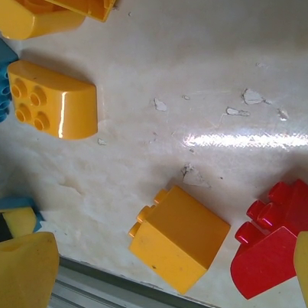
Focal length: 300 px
How far do I shift left or right to line up with the red brick at (281, 233)? Answer: right: 3.9 cm
What's the approach distance from the fingertips to the rounded yellow brick at (52, 99)? Answer: ~8.7 cm
Please estimate the fingertips' distance from the yellow cube brick at (177, 237). Answer: ~5.5 cm
in gripper-cam coordinates, is the rounded yellow brick at (52, 99) an up move or a down move? Answer: up
Whether the rounded yellow brick at (52, 99) is to the gripper's right. Answer: no
